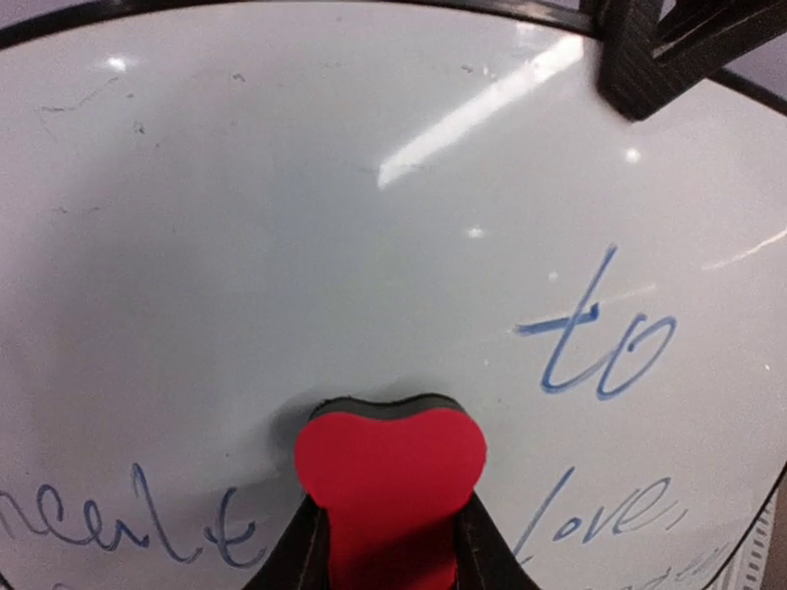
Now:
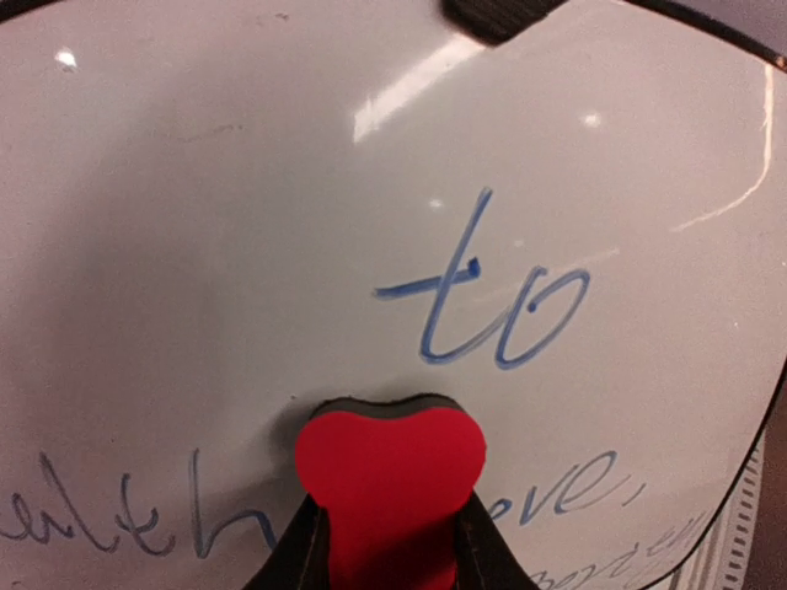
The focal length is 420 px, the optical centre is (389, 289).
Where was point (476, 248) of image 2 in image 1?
[598, 295]
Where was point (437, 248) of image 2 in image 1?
[569, 293]
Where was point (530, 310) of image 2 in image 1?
[629, 350]
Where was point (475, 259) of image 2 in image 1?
[596, 305]
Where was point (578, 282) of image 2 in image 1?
[667, 327]
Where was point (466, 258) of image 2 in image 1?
[590, 303]
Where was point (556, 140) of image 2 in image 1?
[667, 206]
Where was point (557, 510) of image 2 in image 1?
[614, 531]
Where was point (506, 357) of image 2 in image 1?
[604, 389]
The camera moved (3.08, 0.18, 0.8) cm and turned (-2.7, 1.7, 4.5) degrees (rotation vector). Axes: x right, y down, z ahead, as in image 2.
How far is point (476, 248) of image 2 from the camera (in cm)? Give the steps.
Same point in image 1: (598, 295)
Lens distortion: too large to triangulate
Depth by eye ≈ 9.1 cm
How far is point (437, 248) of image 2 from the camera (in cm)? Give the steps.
Same point in image 1: (569, 293)
Lens distortion: too large to triangulate
Depth by eye ≈ 9.0 cm
